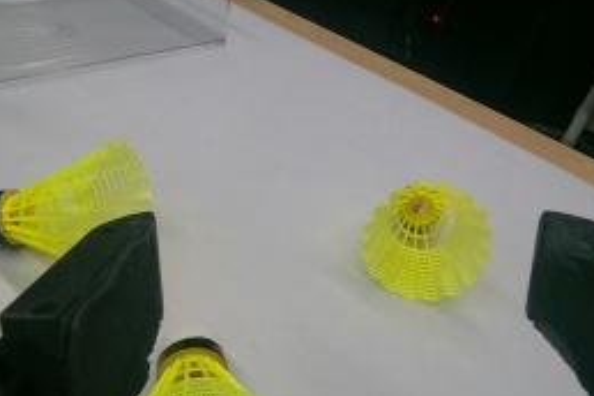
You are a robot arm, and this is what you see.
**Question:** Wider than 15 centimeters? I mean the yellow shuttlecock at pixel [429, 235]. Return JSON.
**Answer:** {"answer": false}

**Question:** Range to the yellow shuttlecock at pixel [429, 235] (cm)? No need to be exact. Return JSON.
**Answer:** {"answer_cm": 27}

